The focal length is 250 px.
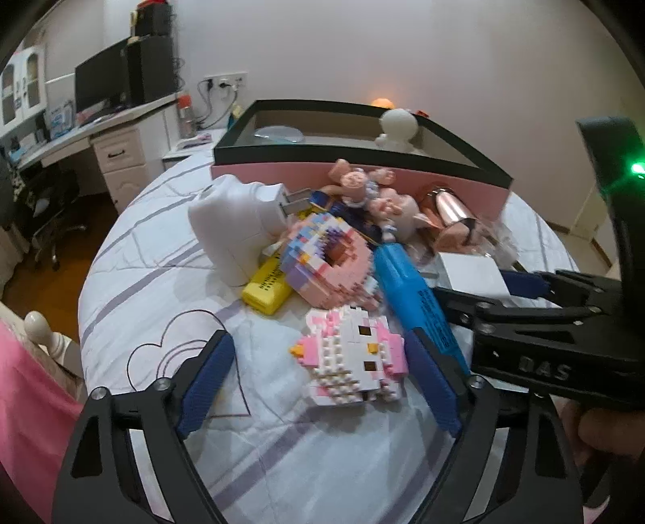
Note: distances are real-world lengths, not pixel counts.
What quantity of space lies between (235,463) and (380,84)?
1556 mm

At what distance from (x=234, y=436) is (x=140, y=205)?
227 mm

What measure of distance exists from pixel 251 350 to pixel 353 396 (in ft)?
0.179

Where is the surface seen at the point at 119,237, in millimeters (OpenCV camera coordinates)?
(-170, -24, 164)

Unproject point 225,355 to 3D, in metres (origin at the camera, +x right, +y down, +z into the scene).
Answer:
(-0.040, 0.039, 0.099)

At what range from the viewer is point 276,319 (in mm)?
129

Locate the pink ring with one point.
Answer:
(329, 262)

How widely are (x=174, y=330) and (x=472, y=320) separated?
155mm

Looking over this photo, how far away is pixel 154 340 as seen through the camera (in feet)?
0.360

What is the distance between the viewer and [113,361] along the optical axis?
0.316 ft

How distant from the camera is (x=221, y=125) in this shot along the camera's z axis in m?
1.228

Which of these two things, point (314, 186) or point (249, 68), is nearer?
point (314, 186)

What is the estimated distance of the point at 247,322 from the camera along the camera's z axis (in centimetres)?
12.5

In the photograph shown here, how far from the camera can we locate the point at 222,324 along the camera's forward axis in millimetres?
122

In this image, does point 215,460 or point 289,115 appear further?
point 289,115

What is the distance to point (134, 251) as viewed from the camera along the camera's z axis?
15.4 cm

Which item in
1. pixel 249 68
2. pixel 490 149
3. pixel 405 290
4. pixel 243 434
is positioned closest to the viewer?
pixel 243 434

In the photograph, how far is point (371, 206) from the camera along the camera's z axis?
0.519 feet
